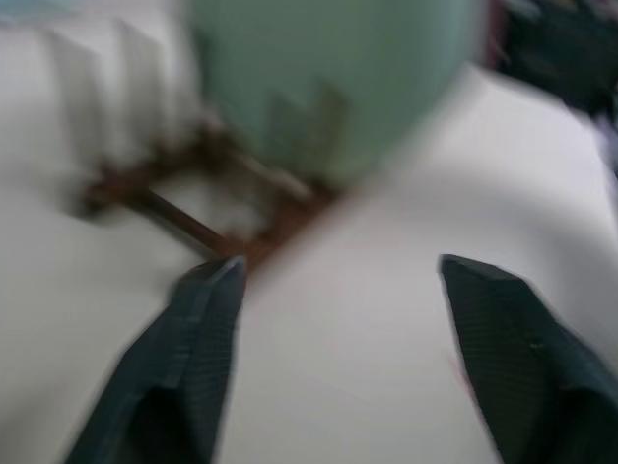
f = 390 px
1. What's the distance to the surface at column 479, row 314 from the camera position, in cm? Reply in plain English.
The distance between the lens and the surface at column 479, row 314 is 8.1 cm.
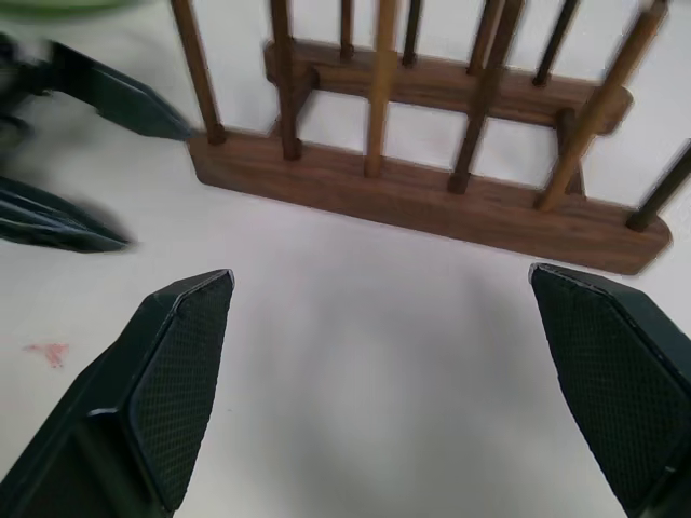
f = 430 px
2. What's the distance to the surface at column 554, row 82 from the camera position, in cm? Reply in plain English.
The distance between the lens and the surface at column 554, row 82 is 24.1 cm.
